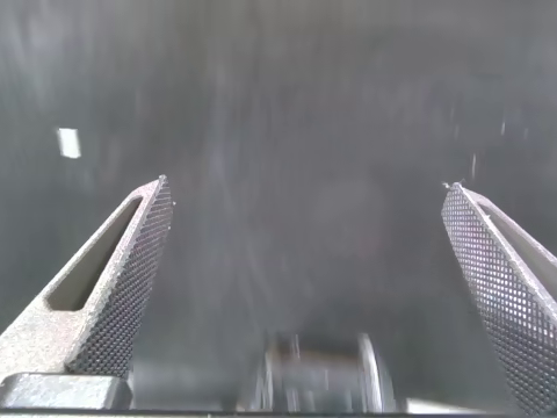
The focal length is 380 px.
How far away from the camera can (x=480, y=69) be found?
380 mm

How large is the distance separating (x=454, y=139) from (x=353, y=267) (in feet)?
0.519

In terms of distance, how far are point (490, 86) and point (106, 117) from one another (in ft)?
1.263

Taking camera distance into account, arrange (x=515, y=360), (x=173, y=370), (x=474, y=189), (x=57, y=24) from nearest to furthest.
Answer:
1. (x=515, y=360)
2. (x=173, y=370)
3. (x=474, y=189)
4. (x=57, y=24)

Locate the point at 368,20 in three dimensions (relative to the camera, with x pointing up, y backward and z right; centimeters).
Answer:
(20.2, -40.4, 9.7)

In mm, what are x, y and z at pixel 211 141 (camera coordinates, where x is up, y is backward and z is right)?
(65, -364, -64)

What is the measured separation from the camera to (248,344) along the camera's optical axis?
0.303 m

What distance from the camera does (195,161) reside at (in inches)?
14.09

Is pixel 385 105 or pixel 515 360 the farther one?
pixel 385 105

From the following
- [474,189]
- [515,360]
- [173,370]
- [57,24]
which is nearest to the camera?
[515,360]

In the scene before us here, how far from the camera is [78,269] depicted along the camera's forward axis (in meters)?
0.092

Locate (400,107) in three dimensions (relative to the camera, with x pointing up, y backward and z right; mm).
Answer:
(99, -368, 120)

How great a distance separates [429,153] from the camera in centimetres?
35.1

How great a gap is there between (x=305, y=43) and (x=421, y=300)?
0.279 metres

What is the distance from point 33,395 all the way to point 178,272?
0.266 meters

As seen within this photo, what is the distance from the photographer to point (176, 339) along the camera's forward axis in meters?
0.307

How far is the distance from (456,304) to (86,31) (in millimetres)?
462

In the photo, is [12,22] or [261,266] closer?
[261,266]

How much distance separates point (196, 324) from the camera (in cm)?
31.0

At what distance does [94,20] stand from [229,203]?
0.270m

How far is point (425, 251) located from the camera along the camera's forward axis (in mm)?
321

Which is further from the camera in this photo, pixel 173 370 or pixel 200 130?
pixel 200 130

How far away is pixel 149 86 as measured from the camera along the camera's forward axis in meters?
0.388
